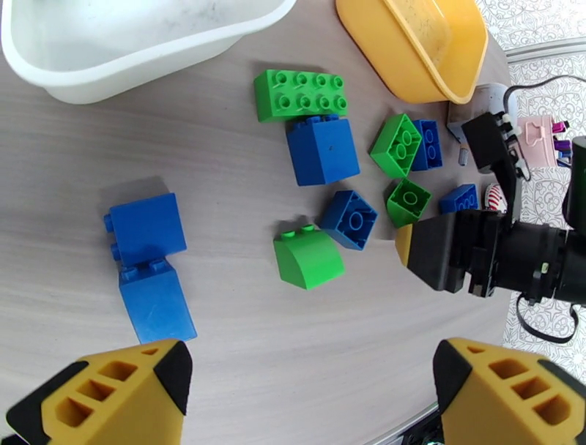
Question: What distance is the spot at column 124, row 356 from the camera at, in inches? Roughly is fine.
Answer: Its depth is about 3 inches.

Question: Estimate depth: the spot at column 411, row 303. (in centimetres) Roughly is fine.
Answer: Roughly 30 centimetres from the viewpoint.

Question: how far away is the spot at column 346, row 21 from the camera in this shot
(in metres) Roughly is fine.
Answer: 0.23 metres.

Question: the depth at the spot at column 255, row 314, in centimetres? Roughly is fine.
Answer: I'd say 20 centimetres.

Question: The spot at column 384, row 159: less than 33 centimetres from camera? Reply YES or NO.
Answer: YES.

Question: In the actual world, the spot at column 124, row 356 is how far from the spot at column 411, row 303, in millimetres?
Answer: 291 millimetres or so.

